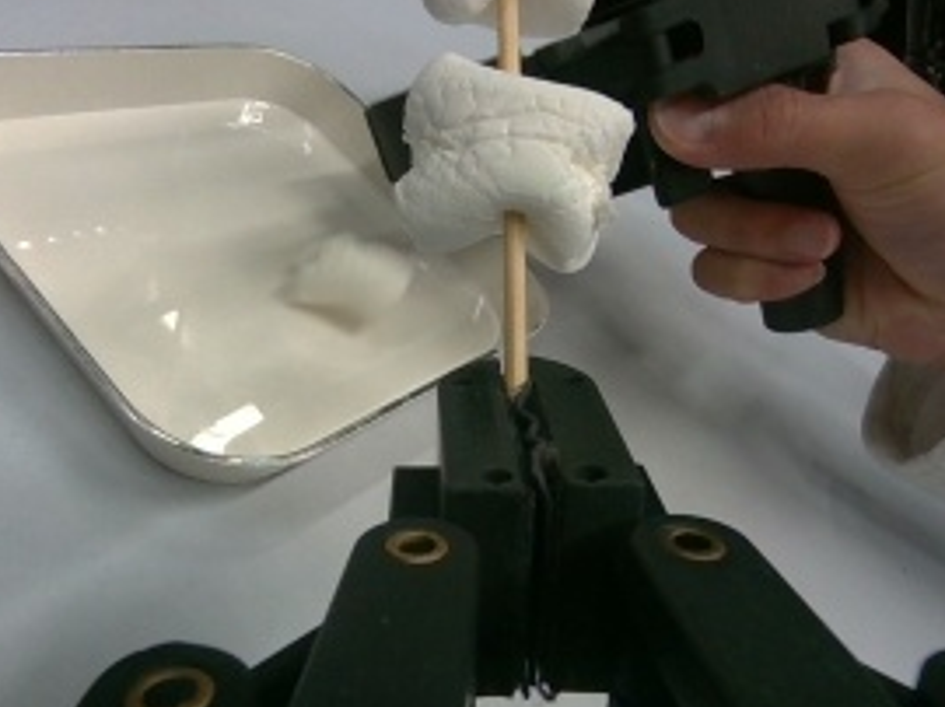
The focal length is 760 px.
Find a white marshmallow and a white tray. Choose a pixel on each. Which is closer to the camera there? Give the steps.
White marshmallow: at (516, 141), depth ≈ 12.5 cm
White tray: at (152, 173), depth ≈ 23.5 cm
Compare the depths: 12.5 < 23.5
Closer to the camera: white marshmallow
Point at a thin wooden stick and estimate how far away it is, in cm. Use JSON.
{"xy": [516, 222], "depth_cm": 13.0}
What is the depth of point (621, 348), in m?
0.29
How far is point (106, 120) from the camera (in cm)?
24.0
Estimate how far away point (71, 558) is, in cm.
15.3
